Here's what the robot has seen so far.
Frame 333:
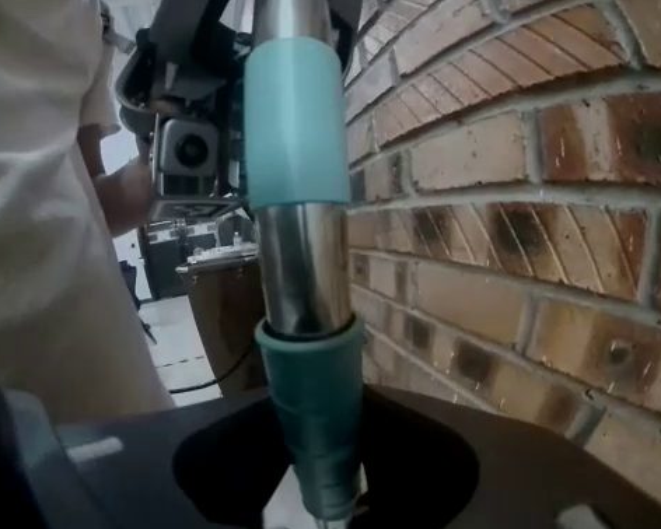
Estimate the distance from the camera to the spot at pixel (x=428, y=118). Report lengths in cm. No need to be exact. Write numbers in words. Sixteen centimetres.
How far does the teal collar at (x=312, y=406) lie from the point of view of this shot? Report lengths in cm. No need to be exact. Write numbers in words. Six centimetres.
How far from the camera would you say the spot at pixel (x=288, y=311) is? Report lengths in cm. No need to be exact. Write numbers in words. Six centimetres.
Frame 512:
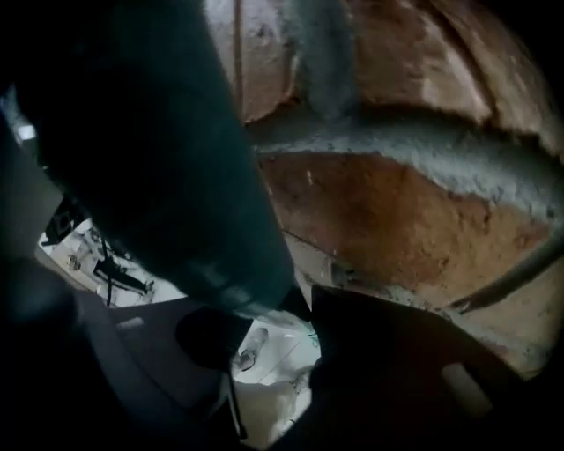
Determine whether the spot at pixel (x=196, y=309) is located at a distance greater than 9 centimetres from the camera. Nope.
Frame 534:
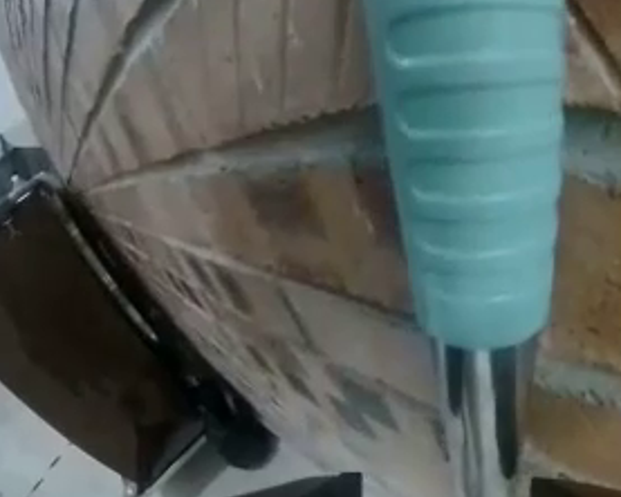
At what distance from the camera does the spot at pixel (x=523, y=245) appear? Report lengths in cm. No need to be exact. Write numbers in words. Four centimetres.
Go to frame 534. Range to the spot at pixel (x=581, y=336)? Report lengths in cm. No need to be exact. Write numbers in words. Six centimetres.
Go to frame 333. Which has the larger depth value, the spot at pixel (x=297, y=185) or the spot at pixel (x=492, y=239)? The spot at pixel (x=492, y=239).
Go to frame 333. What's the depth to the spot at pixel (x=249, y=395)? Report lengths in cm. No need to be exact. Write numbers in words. Seven centimetres.
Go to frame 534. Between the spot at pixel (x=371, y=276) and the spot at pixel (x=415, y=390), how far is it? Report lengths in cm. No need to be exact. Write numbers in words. Seven centimetres.
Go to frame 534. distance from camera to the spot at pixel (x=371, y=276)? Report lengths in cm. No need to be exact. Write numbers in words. Eleven centimetres.
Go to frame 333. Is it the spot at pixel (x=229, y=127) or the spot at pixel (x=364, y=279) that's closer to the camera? The spot at pixel (x=229, y=127).
